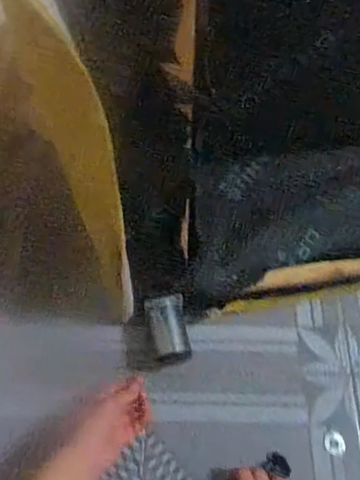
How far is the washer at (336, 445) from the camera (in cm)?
64.2
